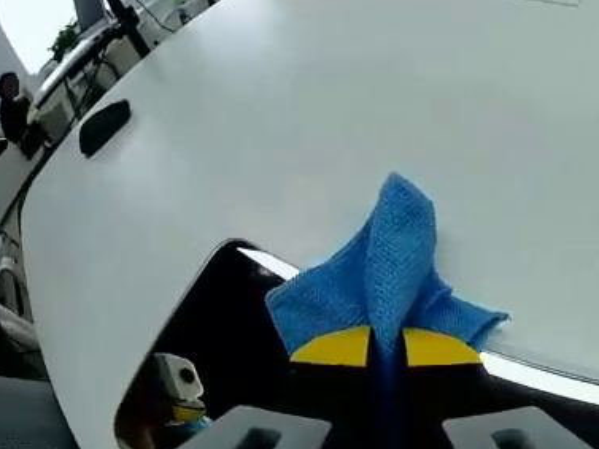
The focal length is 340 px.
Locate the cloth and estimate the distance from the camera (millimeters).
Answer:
(380, 260), 109 millimeters

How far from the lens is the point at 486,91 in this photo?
7.47 inches

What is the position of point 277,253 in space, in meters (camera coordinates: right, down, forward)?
(-0.012, 0.016, 0.184)

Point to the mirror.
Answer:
(215, 324)

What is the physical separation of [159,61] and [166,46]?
91 millimetres

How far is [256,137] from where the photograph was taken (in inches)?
10.02

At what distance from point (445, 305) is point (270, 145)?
0.17 metres

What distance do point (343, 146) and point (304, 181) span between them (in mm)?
35

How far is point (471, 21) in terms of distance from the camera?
24.8 cm

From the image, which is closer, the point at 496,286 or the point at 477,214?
the point at 496,286

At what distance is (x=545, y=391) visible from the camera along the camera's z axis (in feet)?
0.29

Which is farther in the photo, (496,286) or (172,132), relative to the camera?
(172,132)

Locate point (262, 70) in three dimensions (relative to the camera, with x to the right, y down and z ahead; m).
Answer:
(-0.044, -0.160, 0.325)

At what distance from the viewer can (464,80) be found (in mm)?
204

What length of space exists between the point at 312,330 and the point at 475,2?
14.49 inches

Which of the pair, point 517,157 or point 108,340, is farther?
point 108,340

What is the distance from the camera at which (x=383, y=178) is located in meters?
0.18

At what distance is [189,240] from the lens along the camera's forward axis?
0.720 feet

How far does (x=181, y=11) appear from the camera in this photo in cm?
370.6
